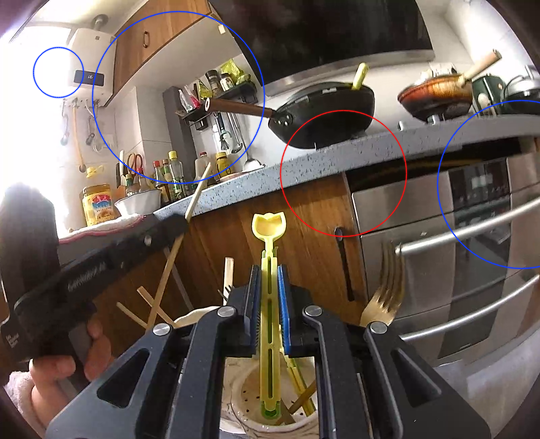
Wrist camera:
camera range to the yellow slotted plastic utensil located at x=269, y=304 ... 0.103 m.
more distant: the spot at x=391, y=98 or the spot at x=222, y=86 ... The spot at x=222, y=86.
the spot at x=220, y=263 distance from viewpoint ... 0.469 m.
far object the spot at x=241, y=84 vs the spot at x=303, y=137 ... The spot at x=241, y=84.
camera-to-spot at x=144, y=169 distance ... 0.825 m.
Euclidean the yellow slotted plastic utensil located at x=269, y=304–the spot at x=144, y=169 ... 0.966 m.
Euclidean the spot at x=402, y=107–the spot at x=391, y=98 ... 0.064 m.
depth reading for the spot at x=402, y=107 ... 0.691 m.
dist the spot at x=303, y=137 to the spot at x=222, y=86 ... 0.580 m.
